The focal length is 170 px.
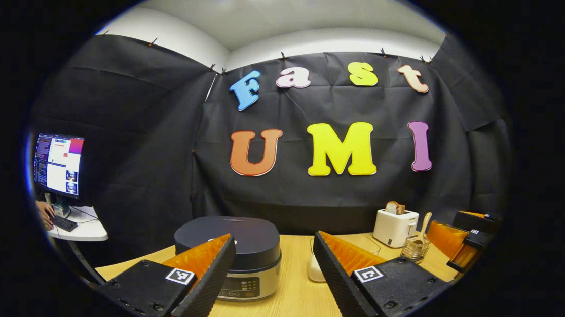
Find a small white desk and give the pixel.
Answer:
(83, 231)

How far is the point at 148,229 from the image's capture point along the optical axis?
0.583 metres

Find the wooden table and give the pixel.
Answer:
(288, 307)

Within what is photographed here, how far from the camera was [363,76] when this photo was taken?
0.754 metres

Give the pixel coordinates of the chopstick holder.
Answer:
(415, 247)

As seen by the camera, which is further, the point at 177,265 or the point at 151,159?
the point at 151,159

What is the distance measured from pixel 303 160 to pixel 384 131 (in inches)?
17.67

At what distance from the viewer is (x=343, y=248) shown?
0.103 metres

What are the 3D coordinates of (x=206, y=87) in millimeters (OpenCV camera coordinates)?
(-598, -666, 1076)

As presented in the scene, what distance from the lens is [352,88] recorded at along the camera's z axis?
767mm

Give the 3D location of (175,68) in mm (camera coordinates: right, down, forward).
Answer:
(-743, -752, 772)

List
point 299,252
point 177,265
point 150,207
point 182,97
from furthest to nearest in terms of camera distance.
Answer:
point 182,97, point 150,207, point 299,252, point 177,265

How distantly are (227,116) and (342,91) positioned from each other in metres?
0.751

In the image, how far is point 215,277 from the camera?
2.86 inches

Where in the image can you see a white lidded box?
(316, 269)

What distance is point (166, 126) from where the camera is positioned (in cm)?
78.5

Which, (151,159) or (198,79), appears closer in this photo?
(151,159)

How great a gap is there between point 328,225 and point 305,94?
0.807m

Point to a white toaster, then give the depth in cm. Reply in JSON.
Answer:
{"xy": [394, 226], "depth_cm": 42.9}

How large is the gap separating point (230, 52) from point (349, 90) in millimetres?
2123

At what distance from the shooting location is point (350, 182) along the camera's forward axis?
26.85 inches

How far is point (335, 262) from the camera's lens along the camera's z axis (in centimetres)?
8.5

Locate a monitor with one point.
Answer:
(57,165)
